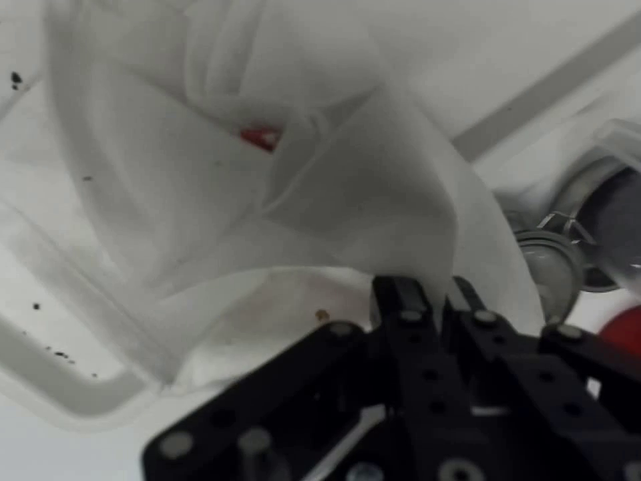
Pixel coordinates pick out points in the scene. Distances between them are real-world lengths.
Next, the distance between point 465,33 and point 448,417.

I get 0.222 metres.

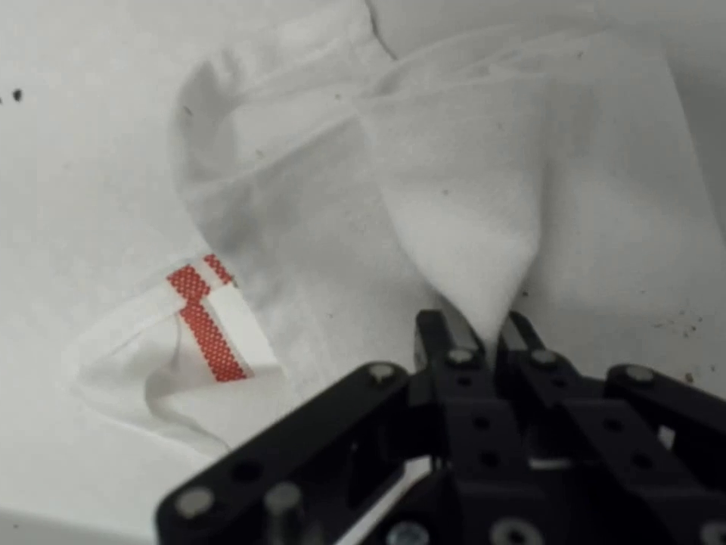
Next, the distance between point 479,239 and point 437,129.

I get 0.035 metres.

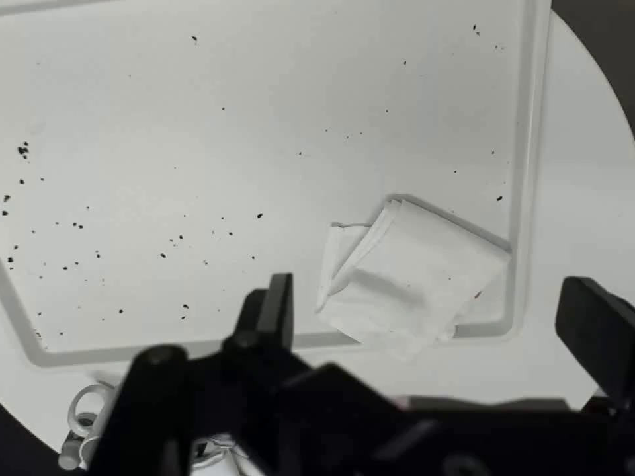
Next, the distance between point 154,369 and point 421,423.

I get 0.055 metres.

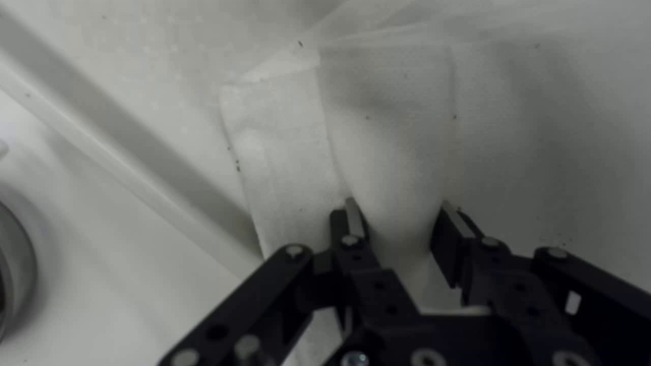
Next, the distance between point 539,334 and point 593,288.

I get 0.042 metres.

